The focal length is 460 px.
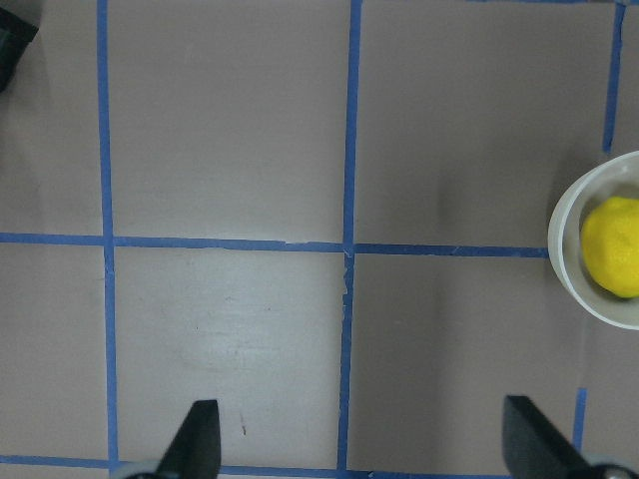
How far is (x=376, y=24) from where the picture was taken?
43.4cm

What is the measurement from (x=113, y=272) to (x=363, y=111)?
0.297 m

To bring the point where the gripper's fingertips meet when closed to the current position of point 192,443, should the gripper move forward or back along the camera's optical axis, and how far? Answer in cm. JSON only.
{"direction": "back", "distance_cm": 4.1}

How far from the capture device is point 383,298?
0.463 m

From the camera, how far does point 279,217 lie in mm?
456

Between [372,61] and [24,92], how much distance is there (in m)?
0.339

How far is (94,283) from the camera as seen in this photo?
0.469 meters

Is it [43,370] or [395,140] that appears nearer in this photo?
[395,140]

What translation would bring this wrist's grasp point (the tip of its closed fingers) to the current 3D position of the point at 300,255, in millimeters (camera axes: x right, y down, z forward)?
(-34, -43, 300)

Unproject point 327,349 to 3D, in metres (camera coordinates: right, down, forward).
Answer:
(0.006, 0.110, 0.471)

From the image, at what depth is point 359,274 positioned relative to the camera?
0.461 meters

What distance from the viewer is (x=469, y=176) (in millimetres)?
447

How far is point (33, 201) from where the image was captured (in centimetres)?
46.1

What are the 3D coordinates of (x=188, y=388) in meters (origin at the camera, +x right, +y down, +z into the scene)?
(-0.139, 0.153, 0.479)

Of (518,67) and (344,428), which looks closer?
(518,67)

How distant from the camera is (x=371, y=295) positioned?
463 mm

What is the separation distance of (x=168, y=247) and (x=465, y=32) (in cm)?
35.3

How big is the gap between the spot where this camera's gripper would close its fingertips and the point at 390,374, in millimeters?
326

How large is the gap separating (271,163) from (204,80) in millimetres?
101

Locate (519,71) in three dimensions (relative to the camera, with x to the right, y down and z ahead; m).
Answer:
(0.186, -0.160, 0.435)

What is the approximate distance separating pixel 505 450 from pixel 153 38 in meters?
0.449

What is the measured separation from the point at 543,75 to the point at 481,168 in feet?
0.336

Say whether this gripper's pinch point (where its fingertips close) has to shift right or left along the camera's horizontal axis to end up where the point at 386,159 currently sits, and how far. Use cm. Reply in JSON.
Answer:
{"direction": "right", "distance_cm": 5.0}

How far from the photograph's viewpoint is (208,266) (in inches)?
18.27
